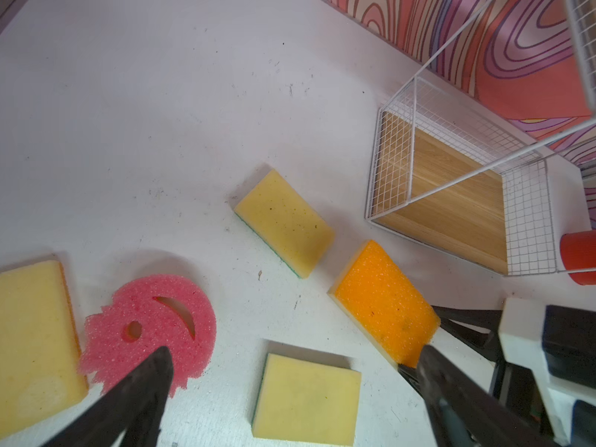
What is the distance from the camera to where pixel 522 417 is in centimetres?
19.3

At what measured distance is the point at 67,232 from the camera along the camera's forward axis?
23.5 cm

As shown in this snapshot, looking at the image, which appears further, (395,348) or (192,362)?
(395,348)

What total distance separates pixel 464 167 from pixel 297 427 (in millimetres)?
474

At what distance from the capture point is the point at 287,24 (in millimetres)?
403

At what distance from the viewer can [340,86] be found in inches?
16.32

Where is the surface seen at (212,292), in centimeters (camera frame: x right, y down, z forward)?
(-9.3, 7.0, 27.2)

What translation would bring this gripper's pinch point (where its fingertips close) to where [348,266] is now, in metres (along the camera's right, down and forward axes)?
(0.052, -0.010, 0.154)

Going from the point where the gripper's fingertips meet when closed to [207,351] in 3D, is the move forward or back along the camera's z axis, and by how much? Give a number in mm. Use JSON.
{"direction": "forward", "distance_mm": 131}

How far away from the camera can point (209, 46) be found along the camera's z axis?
33.9 cm

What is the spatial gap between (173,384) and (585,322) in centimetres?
29.0

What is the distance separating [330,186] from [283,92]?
0.149 meters

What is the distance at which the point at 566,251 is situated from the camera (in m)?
0.533

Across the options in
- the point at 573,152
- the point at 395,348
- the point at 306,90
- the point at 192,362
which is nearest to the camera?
the point at 192,362

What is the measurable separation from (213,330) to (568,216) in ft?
2.612

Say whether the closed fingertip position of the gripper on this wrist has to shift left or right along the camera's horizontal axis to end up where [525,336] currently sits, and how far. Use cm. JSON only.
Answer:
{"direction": "right", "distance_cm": 14.4}

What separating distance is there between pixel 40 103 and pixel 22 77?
3.1 cm

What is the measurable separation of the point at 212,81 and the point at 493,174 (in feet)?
1.747

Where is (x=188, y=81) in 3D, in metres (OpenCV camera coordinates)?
(-0.142, -0.172, 0.316)

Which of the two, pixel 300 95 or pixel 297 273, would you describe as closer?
pixel 297 273

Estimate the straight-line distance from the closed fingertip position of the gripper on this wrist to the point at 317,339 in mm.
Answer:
225

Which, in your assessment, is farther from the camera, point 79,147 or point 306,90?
point 306,90

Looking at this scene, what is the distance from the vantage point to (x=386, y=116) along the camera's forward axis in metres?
0.420

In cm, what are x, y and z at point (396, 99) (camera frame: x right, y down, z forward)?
(18.0, -21.3, 45.8)

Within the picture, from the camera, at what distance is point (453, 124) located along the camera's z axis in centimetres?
49.9

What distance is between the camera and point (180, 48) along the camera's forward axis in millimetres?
322

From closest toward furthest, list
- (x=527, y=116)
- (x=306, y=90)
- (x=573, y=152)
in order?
(x=306, y=90) < (x=527, y=116) < (x=573, y=152)
